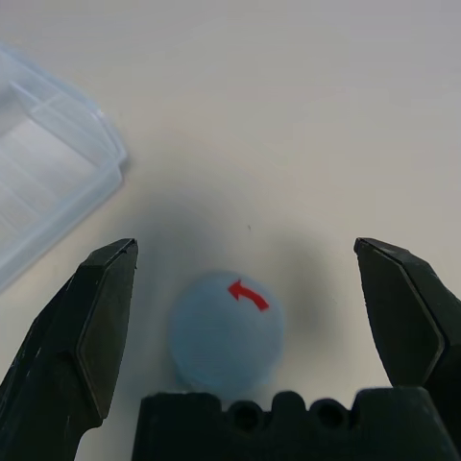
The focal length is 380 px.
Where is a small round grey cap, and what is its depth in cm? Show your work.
Pixel: (227, 331)
Opposite edges: (170, 312), (280, 356)
Size in the image = √((280 - 170)² + (356 - 312)²) = 118 px
Real size ≈ 5.3 cm
Depth = focal length · real size / size in the image = 380 · 5.3 / 118 = 17.1 cm
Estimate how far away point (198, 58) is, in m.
0.269
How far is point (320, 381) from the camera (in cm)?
15.4
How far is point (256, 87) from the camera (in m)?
0.249
